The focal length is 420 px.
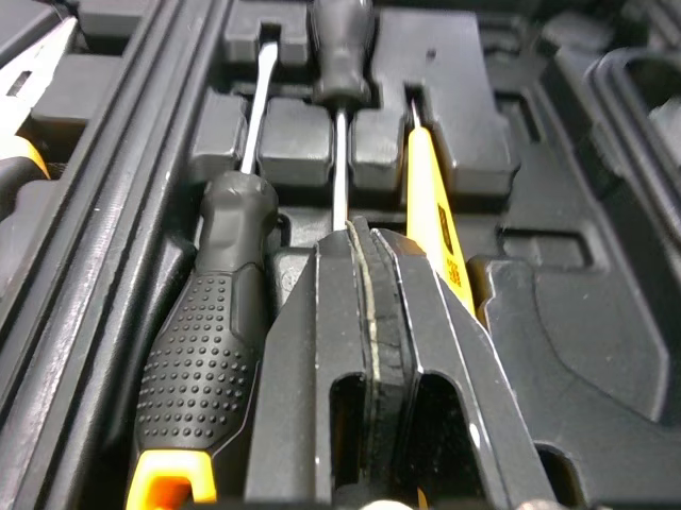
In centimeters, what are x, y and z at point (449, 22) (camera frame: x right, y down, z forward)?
(4.6, -9.7, 17.4)

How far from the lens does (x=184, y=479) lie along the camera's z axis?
7.2cm

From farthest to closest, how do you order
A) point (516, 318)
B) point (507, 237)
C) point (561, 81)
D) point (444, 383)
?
point (561, 81)
point (507, 237)
point (516, 318)
point (444, 383)

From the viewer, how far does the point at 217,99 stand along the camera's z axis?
0.14 m

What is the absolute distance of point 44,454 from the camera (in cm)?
7.7

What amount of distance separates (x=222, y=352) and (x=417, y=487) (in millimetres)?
44

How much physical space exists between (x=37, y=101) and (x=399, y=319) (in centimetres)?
15.0

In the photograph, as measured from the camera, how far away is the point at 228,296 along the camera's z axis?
0.313ft

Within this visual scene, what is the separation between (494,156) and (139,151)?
106 millimetres

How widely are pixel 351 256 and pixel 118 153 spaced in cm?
8.5

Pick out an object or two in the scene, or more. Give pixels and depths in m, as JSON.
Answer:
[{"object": "tester", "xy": [431, 202], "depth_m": 0.112}, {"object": "screwdriver shaft", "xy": [337, 158], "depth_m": 0.134}]

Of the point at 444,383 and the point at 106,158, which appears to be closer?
the point at 444,383

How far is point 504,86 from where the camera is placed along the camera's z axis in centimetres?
17.5

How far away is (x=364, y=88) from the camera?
14.5 cm

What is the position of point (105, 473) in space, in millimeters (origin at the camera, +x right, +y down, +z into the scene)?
(-46, 43, 80)

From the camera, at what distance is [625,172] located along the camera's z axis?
0.13 meters

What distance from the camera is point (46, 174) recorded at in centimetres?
13.0
